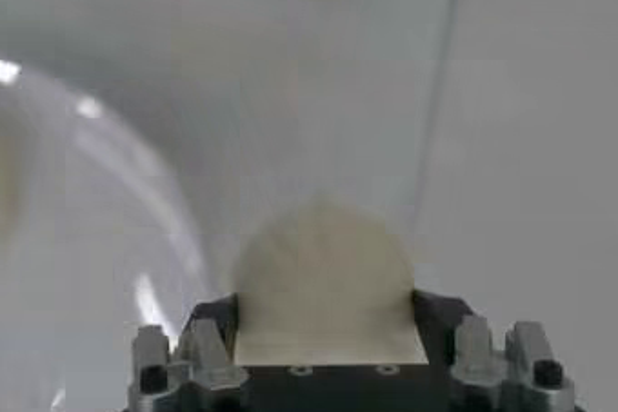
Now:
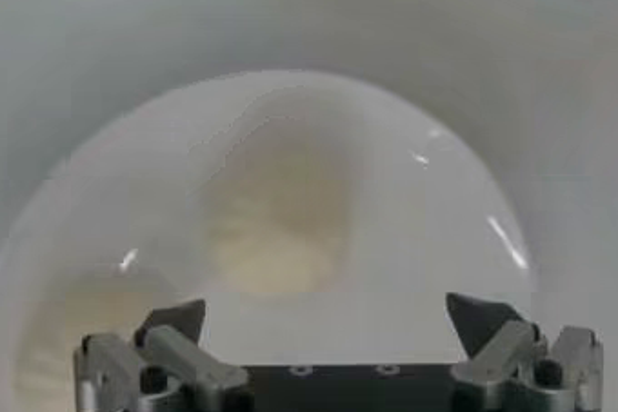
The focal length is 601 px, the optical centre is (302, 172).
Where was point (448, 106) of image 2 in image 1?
[125, 100]
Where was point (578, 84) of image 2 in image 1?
[254, 91]
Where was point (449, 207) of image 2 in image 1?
[115, 188]
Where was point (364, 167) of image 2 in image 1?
[30, 147]
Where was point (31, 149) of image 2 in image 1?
out of view
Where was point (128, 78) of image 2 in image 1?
out of view
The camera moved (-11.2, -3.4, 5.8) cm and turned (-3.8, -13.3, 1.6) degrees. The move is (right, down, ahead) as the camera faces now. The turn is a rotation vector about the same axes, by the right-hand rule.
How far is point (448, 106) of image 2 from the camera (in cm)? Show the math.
Same point in image 1: (125, 100)
Lens distortion: small
Corrected for the turn = (125, 100) rotated by (3.8, 13.3, -1.6) degrees = (266, 66)
Parallax in x = 266 - 448 = -182 px
Pixels from centre = 266 - 302 = -36 px
Depth = (focal length × move right - pixels from centre × move ahead) / parallax = (601 × (-11.2) - (-36) × 5.8) / (-182) = (-6731.2 - (-208.8)) / (-182) = -6522.4 / (-182) = 35.8 cm
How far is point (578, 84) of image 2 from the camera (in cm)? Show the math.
Same point in image 1: (254, 91)
Lens distortion: small
Corrected for the turn = (254, 91) rotated by (3.8, 13.3, -1.6) degrees = (392, 48)
Parallax in x = 392 - 578 = -186 px
Pixels from centre = 392 - 302 = 90 px
Depth = (focal length × move right - pixels from centre × move ahead) / parallax = (601 × (-11.2) - 90 × 5.8) / (-186) = (-6731.2 - 522) / (-186) = -7253.2 / (-186) = 39.0 cm
